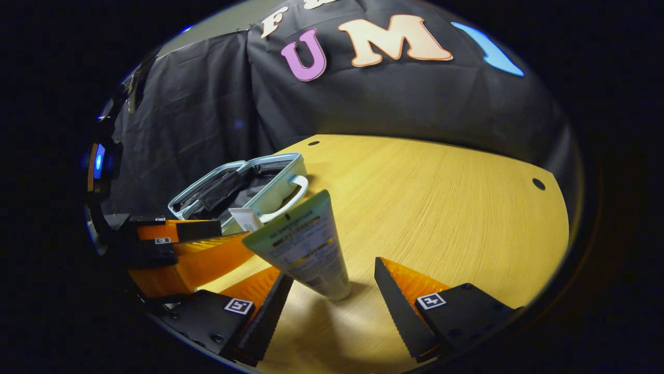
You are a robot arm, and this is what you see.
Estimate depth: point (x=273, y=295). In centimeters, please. 8.5 centimeters
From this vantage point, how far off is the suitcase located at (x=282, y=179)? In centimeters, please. 33.3 centimeters
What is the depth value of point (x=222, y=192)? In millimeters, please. 368 millimeters
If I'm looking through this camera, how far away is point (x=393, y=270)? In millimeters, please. 115 millimeters
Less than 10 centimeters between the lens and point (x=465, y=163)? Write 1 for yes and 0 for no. 0
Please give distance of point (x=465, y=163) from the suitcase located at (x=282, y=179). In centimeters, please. 45.1 centimeters
